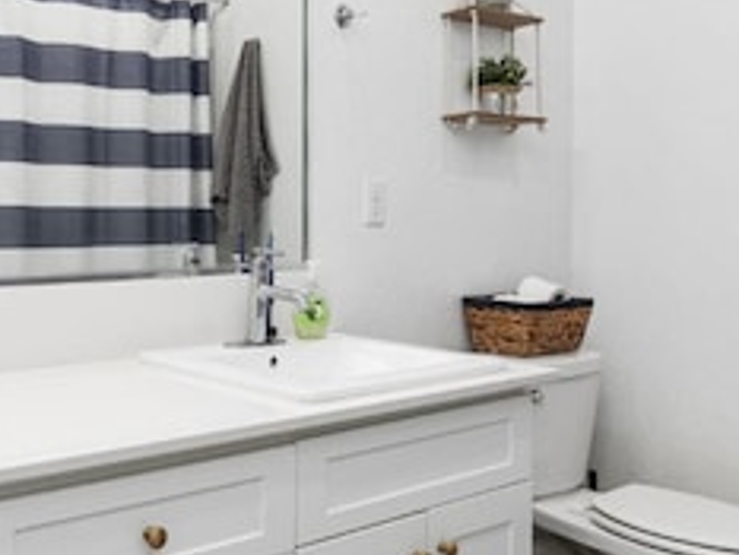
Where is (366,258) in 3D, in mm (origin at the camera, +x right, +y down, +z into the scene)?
(-22, -51, 2447)

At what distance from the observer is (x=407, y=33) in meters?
2.54

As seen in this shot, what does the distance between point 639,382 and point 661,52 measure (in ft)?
3.12

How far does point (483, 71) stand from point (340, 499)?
59.2 inches

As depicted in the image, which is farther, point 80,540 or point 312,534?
point 312,534

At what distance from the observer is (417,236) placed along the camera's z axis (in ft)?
8.51

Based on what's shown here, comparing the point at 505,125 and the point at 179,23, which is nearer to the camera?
the point at 179,23

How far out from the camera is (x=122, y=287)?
1.90 metres

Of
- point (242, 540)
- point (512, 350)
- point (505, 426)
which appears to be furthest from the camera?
point (512, 350)

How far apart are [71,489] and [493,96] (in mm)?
1893

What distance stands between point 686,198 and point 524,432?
1.21 metres

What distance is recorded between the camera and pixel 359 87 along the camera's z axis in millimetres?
2406

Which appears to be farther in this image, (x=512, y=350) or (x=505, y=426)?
(x=512, y=350)

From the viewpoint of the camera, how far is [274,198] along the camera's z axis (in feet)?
7.25

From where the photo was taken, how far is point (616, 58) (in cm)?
304

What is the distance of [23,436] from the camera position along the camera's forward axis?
48.9 inches

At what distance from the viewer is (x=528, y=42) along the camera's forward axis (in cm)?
294

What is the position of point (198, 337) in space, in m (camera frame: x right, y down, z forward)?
(-0.37, 0.13, 2.05)

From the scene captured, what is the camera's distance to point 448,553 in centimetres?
179

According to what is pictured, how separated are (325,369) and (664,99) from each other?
1465mm

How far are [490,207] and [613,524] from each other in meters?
0.88

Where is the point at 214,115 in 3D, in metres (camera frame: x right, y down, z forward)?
(-0.35, -0.36, 2.09)

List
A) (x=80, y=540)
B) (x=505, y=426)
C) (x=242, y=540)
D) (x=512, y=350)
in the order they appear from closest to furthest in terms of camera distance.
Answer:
1. (x=80, y=540)
2. (x=242, y=540)
3. (x=505, y=426)
4. (x=512, y=350)
